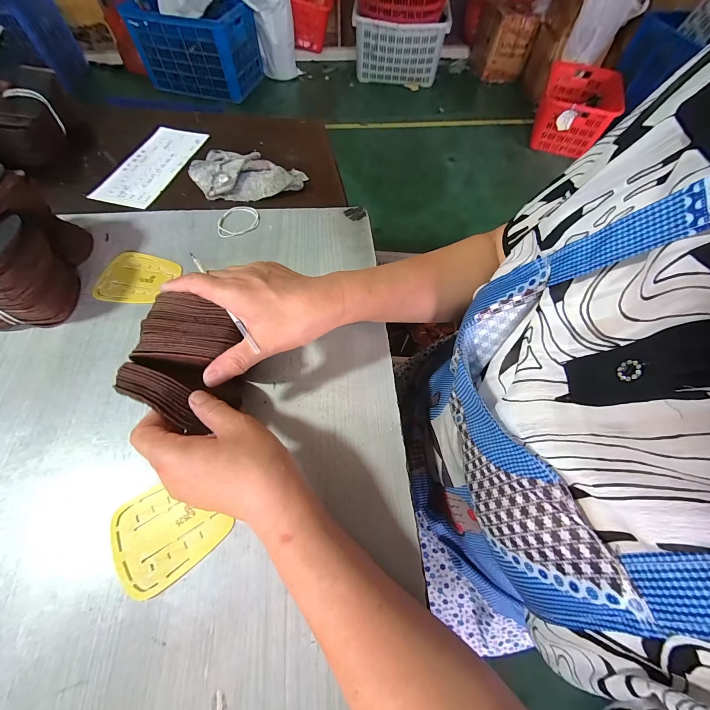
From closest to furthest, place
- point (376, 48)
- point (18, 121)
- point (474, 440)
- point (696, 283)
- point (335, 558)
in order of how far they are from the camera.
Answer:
point (696, 283), point (335, 558), point (474, 440), point (18, 121), point (376, 48)

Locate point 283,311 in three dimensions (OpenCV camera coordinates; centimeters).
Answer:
(-5.9, -3.6, 25.0)

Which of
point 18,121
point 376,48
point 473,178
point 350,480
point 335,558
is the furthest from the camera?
point 376,48

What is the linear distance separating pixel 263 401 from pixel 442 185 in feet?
6.00

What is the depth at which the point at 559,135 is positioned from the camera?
1.73 m

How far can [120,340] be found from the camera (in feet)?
1.09

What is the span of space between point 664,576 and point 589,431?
6.3 centimetres

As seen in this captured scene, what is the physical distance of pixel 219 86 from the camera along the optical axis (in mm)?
1945

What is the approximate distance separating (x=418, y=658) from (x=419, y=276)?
0.28 metres

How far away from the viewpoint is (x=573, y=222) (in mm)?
200

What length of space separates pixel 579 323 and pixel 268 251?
0.36 meters

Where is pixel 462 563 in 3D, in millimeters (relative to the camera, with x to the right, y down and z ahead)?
(114, 221, 323)

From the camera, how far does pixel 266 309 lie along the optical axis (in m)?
0.25

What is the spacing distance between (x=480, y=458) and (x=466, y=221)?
1726 millimetres

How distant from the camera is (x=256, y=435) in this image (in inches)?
8.33

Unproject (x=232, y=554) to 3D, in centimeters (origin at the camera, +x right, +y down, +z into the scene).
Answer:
(-9.9, 16.2, 24.7)

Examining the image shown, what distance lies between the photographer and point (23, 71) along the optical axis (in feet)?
1.53

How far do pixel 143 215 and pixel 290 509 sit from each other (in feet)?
1.48

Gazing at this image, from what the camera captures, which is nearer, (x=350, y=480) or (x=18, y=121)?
(x=350, y=480)

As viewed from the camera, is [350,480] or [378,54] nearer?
[350,480]

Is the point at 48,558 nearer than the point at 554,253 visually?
No

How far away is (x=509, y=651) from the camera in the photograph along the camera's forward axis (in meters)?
0.34

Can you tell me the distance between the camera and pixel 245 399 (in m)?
0.31
